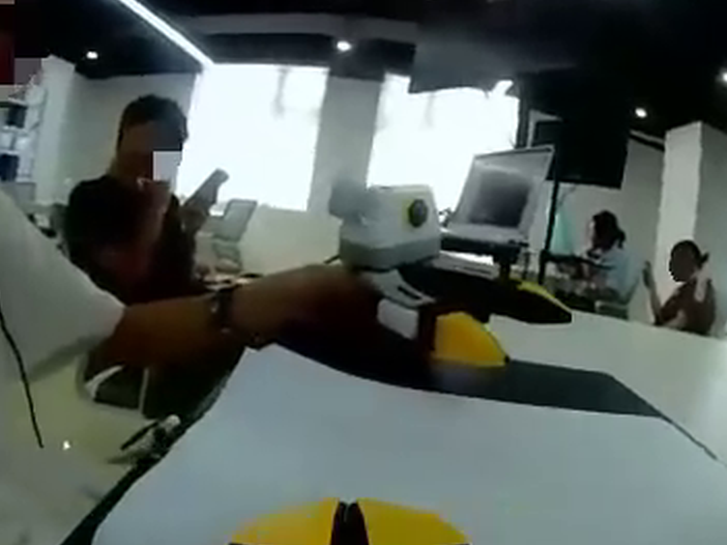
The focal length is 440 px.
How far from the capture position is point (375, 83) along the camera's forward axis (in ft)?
15.322

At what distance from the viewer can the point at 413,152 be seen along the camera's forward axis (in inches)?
184.57

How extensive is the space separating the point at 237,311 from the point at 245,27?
14.582 feet

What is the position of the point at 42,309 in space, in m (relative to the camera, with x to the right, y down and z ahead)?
(-0.349, 0.036, 0.382)

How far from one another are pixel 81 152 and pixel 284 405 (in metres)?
5.809

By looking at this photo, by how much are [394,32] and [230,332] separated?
4050 millimetres

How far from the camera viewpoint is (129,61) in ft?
14.076

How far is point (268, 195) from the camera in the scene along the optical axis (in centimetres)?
480.9

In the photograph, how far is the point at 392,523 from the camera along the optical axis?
0.091m

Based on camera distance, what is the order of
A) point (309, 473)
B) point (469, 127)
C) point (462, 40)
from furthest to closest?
point (469, 127)
point (462, 40)
point (309, 473)

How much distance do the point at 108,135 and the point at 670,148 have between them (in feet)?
21.405

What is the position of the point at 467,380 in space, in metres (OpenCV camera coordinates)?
(0.077, 0.079, 0.309)

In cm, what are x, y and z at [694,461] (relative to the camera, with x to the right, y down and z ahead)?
(21.0, 11.3, 19.6)

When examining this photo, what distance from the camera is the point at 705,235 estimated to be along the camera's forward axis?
10.831ft

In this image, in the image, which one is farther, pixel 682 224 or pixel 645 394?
pixel 682 224

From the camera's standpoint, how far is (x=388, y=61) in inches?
170.24

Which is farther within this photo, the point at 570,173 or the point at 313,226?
the point at 313,226

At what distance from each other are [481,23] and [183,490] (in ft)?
4.018

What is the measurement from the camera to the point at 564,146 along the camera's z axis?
1936 millimetres

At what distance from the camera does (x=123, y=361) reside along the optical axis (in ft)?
1.571

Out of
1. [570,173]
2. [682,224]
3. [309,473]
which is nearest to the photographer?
[309,473]

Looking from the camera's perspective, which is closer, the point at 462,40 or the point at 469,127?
the point at 462,40

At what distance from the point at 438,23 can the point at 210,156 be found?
420.2 cm
